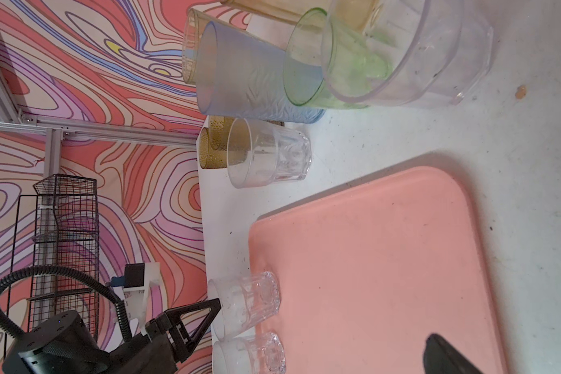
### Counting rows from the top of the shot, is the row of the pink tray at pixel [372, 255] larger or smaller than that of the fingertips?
smaller

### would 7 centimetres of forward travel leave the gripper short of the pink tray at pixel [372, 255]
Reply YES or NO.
YES

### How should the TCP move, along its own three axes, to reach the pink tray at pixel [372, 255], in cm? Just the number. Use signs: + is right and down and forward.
8.0, 8.2, 15.1

